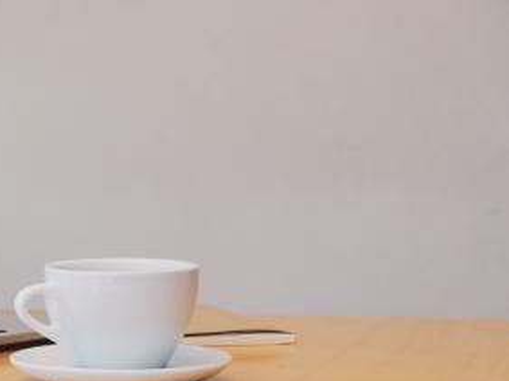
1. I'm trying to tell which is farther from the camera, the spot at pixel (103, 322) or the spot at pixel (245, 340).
The spot at pixel (245, 340)
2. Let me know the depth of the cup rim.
1.3 m
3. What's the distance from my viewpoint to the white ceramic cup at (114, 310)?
1.2 m
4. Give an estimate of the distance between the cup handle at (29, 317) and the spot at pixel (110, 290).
0.1 m
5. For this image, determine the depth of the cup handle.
1.3 m
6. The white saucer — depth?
1.2 m
